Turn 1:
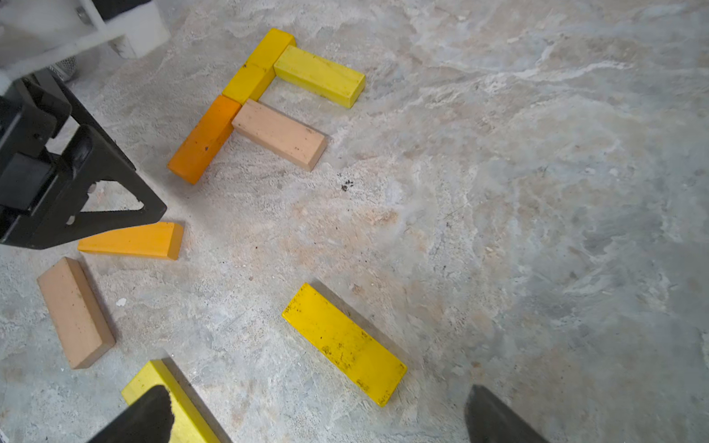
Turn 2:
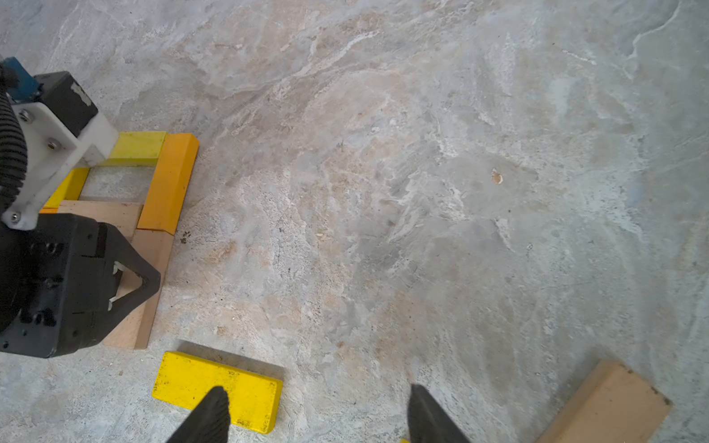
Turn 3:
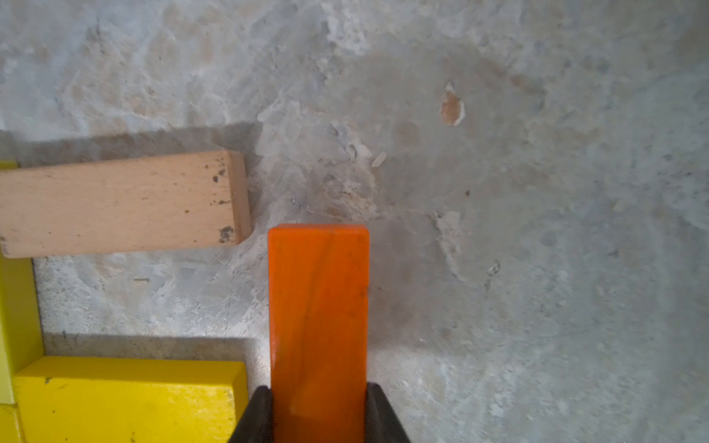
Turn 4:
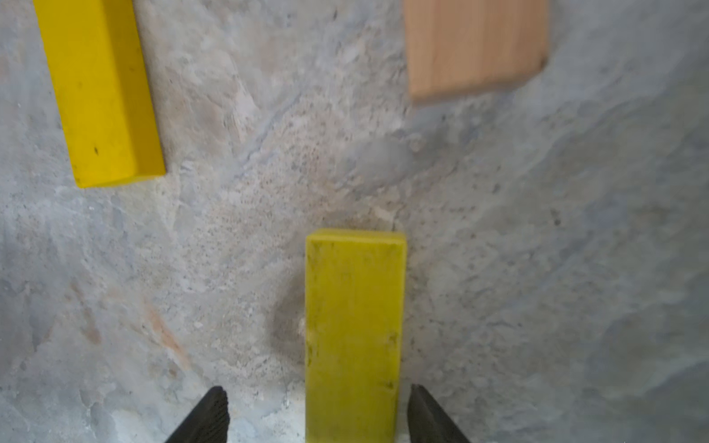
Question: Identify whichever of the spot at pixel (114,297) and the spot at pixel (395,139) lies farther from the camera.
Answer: the spot at pixel (114,297)

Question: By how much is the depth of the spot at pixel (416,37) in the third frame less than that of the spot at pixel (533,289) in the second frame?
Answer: 11.8cm

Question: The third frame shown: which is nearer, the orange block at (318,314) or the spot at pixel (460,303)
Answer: the orange block at (318,314)

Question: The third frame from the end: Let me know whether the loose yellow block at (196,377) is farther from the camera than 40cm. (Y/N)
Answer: N

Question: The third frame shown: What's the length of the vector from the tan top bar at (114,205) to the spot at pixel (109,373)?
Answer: ~6.5cm

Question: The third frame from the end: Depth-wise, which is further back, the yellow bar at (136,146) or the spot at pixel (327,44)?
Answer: the spot at pixel (327,44)

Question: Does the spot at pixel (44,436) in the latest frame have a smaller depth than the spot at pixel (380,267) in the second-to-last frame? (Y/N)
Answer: N

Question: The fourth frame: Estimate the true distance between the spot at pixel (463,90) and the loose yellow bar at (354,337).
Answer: ~7.0cm

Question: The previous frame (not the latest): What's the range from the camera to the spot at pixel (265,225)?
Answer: ~11.2cm

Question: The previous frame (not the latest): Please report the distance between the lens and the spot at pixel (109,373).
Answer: ~10.6cm

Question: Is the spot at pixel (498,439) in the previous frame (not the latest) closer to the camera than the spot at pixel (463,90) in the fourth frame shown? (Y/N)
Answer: N

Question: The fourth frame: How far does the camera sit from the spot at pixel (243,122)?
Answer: ~10.3cm

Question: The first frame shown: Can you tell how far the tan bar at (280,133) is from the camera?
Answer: ~27.6cm

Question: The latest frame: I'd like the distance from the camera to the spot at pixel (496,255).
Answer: ~9.7cm

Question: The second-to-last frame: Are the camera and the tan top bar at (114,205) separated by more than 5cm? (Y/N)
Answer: Y

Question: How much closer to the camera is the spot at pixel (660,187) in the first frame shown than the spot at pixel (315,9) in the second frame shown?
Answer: 7.2cm

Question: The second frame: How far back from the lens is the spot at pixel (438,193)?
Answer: ~25.2cm

